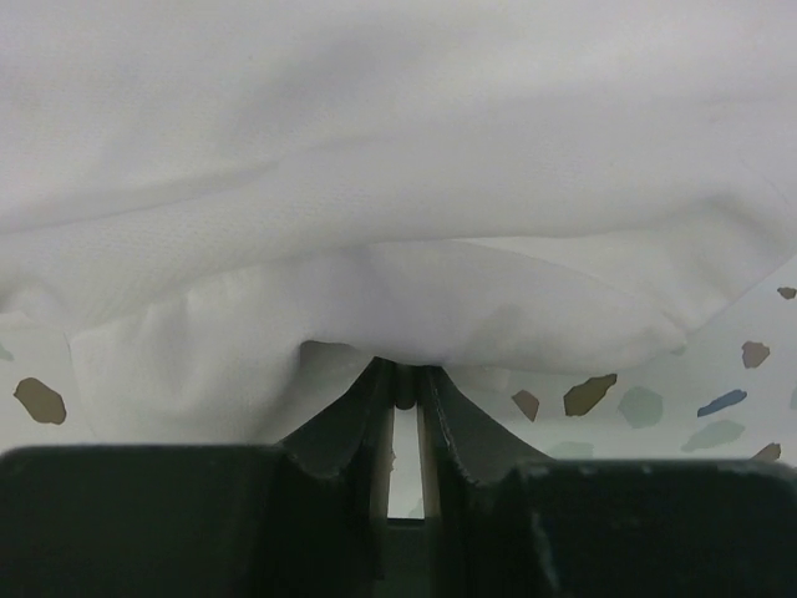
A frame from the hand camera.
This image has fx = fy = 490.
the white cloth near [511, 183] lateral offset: 2.8 cm right.
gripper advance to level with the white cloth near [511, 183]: 2.3 cm.
